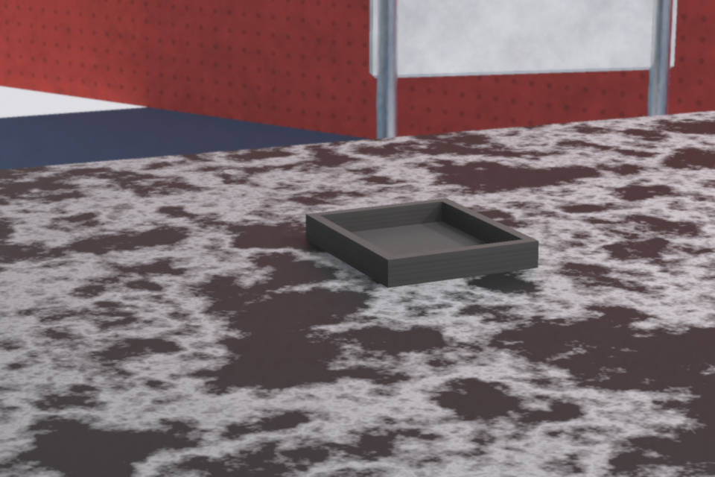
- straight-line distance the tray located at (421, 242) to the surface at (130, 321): 192 mm
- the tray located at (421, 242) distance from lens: 985 mm
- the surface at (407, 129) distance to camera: 4984 mm
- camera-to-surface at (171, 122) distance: 5268 mm
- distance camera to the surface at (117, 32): 5494 mm
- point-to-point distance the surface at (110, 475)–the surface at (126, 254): 306 mm
